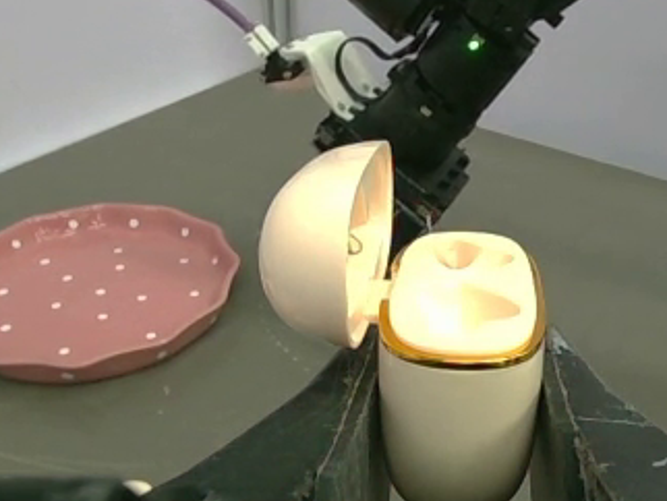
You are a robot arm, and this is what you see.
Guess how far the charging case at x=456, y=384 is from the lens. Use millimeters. 98mm
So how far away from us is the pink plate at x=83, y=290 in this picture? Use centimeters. 59.0cm
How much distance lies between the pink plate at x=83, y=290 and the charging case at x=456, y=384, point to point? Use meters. 0.525m
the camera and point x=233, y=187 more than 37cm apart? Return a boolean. True
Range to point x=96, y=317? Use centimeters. 56.4cm
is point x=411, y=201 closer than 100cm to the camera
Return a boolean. True
